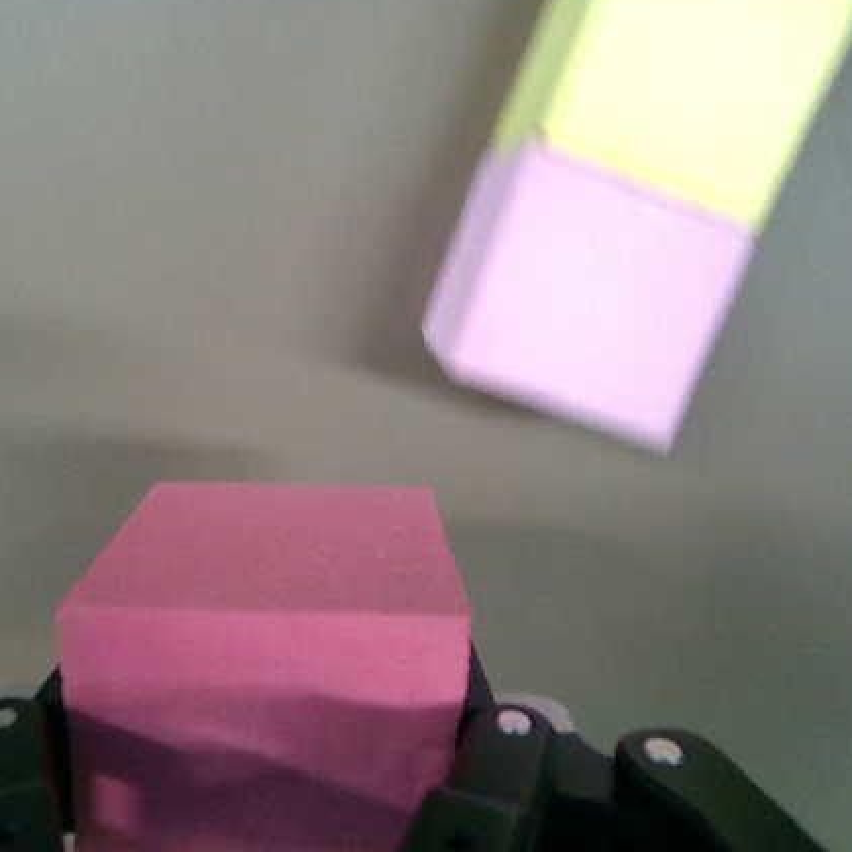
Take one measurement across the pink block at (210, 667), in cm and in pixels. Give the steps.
Actual size ≈ 5.8 cm
Endpoints: (62, 667), (467, 667)
Size in the image = 467 − 62 = 405 px
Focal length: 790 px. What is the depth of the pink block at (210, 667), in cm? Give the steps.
Distance from the camera = focal length × actual size / size in the image = 790 × 5.8 / 405 = 11.3 cm
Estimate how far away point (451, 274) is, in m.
0.238
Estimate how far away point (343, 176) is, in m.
0.247
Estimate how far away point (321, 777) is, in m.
0.112
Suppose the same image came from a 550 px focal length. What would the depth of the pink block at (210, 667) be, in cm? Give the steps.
Distance from the camera = focal length × actual size / size in the image = 550 × 5.8 / 405 = 7.9 cm
